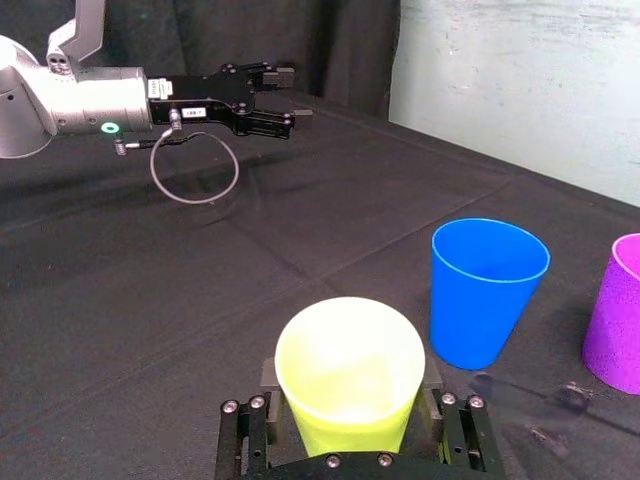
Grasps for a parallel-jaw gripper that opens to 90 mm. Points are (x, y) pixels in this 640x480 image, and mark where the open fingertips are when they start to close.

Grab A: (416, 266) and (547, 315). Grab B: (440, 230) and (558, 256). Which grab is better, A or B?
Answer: A

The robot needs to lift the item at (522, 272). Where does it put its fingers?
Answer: [[410, 268], [555, 307]]

